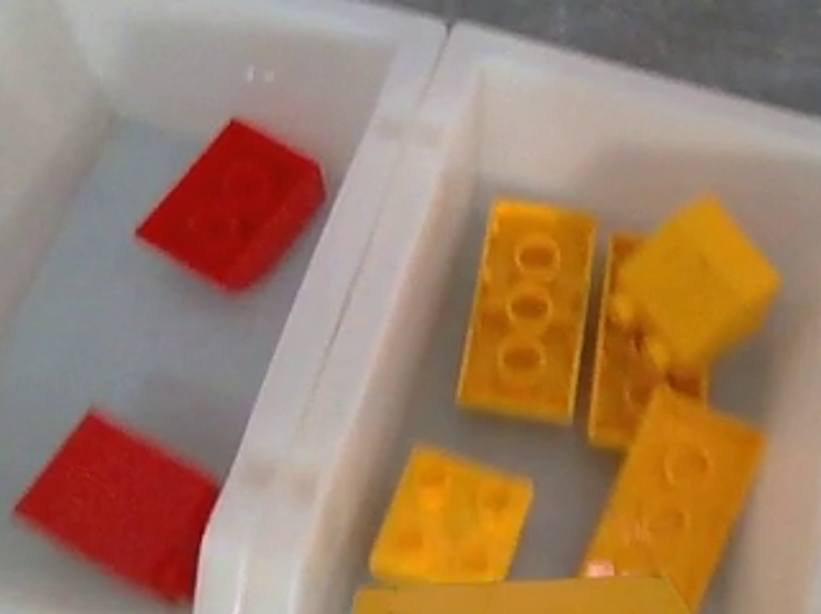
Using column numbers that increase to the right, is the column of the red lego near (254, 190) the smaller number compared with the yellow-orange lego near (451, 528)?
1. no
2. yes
2

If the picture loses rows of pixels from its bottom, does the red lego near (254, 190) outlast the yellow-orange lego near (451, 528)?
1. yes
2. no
1

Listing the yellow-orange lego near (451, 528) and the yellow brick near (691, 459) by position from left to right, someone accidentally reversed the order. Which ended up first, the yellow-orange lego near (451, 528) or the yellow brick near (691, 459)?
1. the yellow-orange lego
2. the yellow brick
2

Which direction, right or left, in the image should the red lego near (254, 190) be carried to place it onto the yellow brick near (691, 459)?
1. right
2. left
1

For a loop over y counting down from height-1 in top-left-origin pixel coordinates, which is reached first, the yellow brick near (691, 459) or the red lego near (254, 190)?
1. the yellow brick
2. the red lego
1

